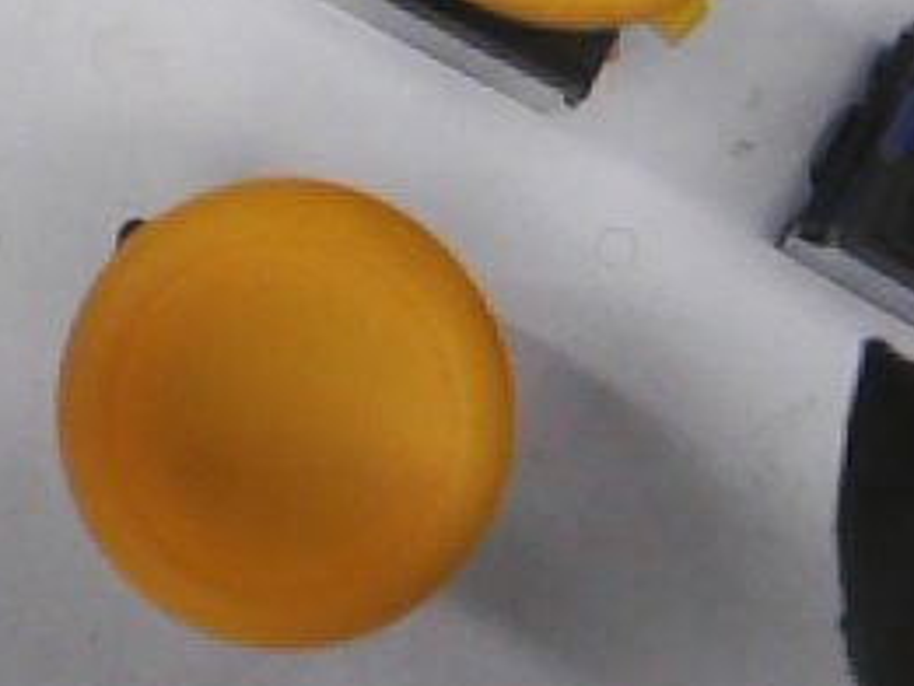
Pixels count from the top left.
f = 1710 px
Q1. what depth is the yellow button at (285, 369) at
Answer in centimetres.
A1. 14.2 centimetres.

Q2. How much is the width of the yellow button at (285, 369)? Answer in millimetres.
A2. 38 millimetres.

